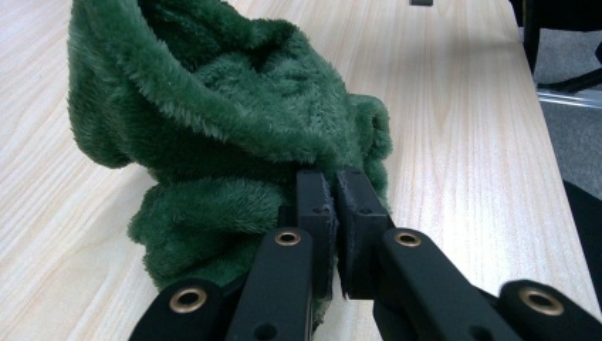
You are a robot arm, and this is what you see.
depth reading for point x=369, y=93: 228 millimeters.
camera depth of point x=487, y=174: 182 millimeters.
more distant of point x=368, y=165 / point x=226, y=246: Point x=368, y=165.
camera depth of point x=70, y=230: 172 millimeters.
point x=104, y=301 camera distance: 148 millimeters.
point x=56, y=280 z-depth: 155 millimeters.
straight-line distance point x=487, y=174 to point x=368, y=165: 86 millimeters.
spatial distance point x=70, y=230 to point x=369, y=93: 210 millimeters.
